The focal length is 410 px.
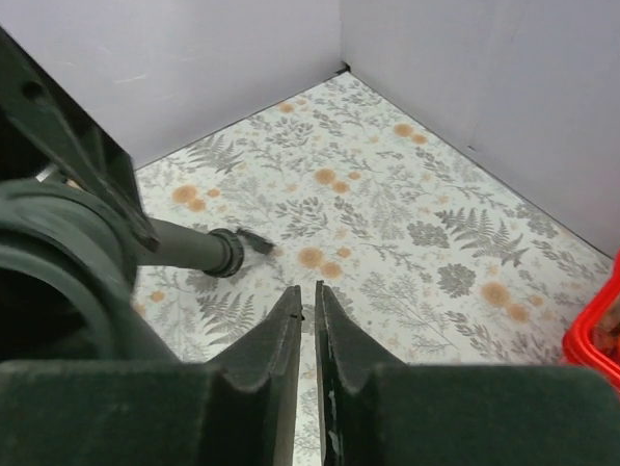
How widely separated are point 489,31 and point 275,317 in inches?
27.23

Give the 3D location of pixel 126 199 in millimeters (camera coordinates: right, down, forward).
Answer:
(-86, -16, 191)

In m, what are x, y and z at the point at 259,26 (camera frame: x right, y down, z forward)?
(-0.102, -0.415, 0.825)

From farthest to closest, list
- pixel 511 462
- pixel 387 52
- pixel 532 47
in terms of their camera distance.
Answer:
1. pixel 387 52
2. pixel 532 47
3. pixel 511 462

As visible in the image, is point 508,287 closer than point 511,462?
No

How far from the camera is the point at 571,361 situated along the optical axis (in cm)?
32.8

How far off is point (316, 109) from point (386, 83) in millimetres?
169

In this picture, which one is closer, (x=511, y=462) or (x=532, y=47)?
(x=511, y=462)

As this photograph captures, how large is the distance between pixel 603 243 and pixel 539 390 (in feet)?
2.498

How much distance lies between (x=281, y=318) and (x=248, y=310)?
1.697 feet

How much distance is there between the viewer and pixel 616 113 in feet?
1.784

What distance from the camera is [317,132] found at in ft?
2.783

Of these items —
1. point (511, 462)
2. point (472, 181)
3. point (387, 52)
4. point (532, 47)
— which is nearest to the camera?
point (511, 462)

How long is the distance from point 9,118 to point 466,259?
616 mm

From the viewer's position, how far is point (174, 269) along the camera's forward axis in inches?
26.34

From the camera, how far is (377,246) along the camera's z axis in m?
0.673

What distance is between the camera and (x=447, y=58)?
73.4 centimetres

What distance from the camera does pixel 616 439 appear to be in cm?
3.0

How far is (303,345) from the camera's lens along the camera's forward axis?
579mm

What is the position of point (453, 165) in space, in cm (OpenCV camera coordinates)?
(27.1, -12.6, 77.2)

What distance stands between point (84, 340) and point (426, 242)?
62.4cm

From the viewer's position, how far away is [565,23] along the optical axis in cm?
54.5
